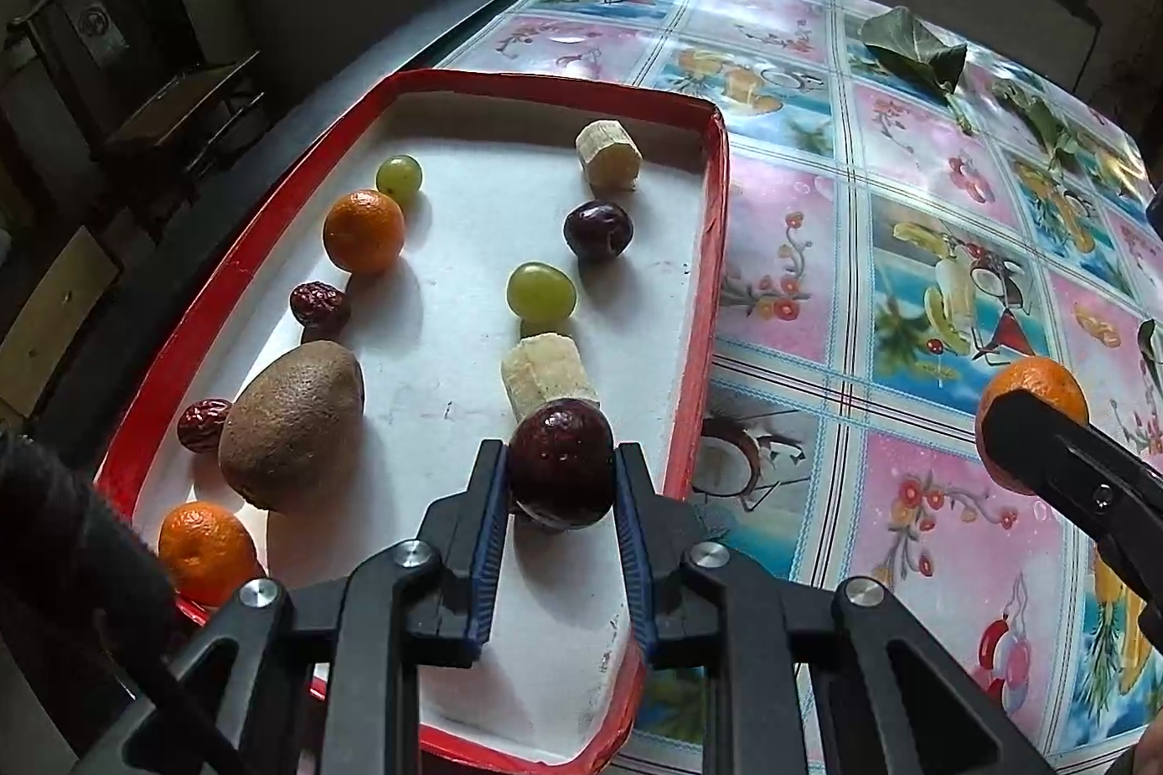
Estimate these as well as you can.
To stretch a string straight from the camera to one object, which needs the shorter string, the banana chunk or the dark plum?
the dark plum
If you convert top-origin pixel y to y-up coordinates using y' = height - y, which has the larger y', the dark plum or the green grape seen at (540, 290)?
the green grape
